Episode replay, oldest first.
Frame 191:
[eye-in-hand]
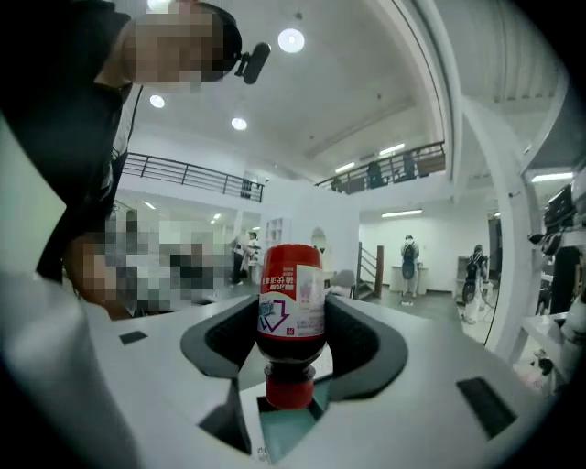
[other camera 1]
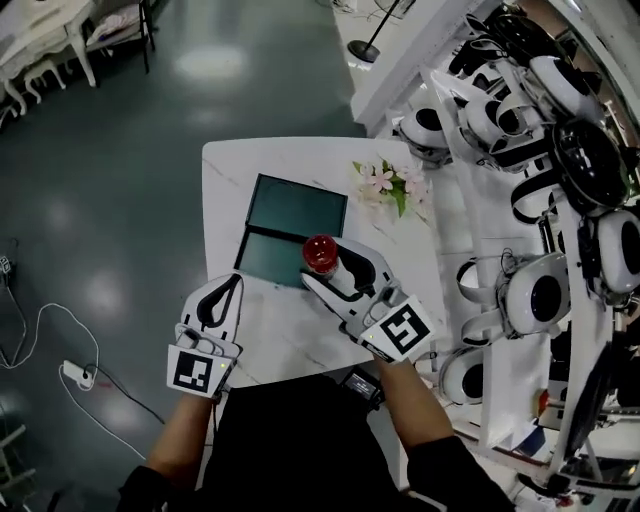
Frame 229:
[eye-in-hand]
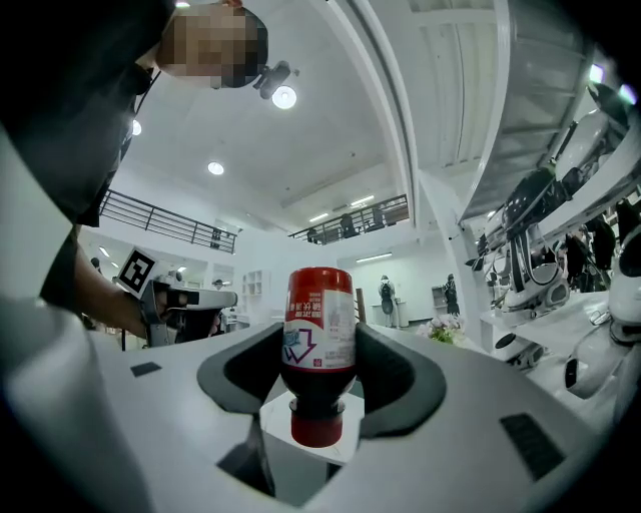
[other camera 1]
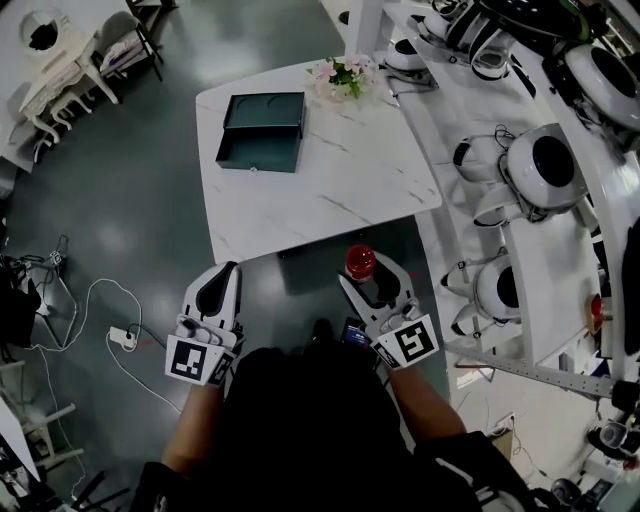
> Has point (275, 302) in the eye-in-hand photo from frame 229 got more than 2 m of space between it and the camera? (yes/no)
Yes.
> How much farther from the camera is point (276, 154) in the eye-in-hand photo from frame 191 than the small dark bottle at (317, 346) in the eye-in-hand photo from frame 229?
6.55 m.
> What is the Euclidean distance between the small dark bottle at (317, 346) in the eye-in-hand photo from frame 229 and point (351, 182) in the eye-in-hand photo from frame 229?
7.50 m.
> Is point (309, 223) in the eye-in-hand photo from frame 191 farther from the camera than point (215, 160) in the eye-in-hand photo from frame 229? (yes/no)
No.
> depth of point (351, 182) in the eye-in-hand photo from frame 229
6.68 m.
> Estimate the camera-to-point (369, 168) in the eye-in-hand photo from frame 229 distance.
5.85 m.
